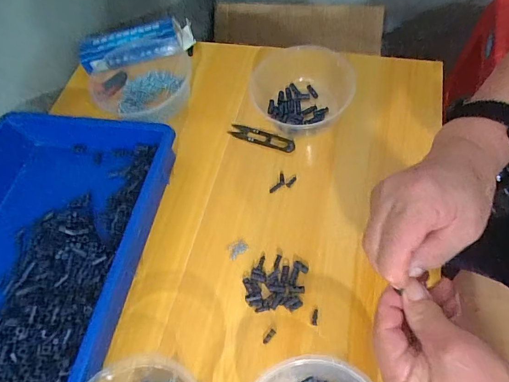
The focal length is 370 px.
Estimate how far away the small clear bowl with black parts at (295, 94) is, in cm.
53.3
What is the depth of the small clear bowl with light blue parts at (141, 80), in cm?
56.1
